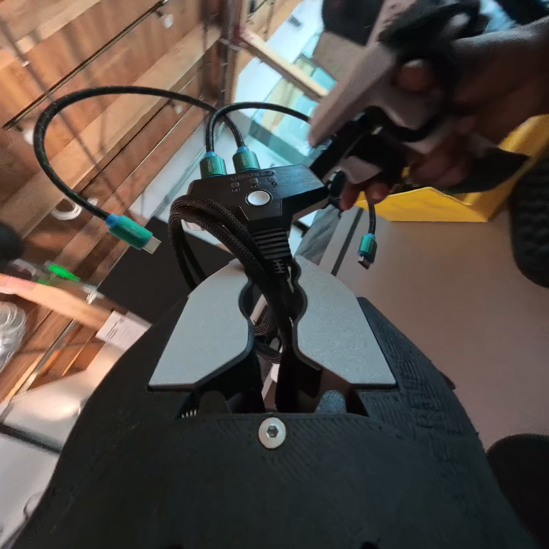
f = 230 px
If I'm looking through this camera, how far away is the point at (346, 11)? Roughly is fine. About 0.17 meters from the camera.
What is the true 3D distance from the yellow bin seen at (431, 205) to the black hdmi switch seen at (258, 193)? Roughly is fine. Around 0.33 meters.
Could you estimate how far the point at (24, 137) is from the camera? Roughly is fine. It's 2.31 meters away.
